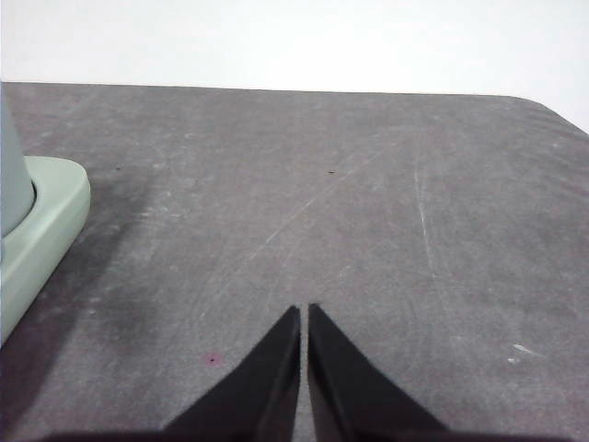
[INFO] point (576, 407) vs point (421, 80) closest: point (576, 407)
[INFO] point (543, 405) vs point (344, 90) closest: point (543, 405)
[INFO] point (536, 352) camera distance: 26 cm
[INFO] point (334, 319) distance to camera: 28 cm
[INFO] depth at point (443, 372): 25 cm
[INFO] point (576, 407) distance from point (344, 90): 56 cm
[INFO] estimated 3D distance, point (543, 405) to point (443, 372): 5 cm
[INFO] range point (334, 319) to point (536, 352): 13 cm
